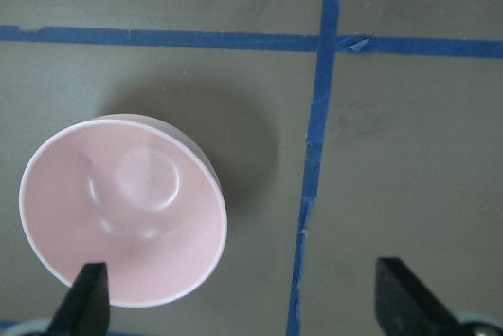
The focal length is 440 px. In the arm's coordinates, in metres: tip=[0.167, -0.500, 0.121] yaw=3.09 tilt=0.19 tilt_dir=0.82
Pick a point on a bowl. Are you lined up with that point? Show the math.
Bowl: pixel (119, 191)
Spot straight below the gripper: (250, 152)
Gap right in the picture ≈ -0.088 m
Gap up in the picture ≈ -0.028 m
Picture right, in the arm's axes = (cos(yaw), sin(yaw)) = (cos(3.09), sin(3.09)) = (-0.999, 0.052)
Picture up, in the arm's axes = (-sin(yaw), cos(yaw)) = (-0.052, -0.999)
Move = gap right × picture right + gap up × picture up = -0.088 × (-0.999, 0.052) + (-0.028) × (-0.052, -0.999) = (0.089, 0.023) m
Target = tip + move = (0.167, -0.500) + (0.089, 0.023) = (0.256, -0.477) m
Distance to move = √(0.089² + 0.023²) = 0.092 m
Lined up (within 0.02 m)? 0.092 ≥ 0.02, so no
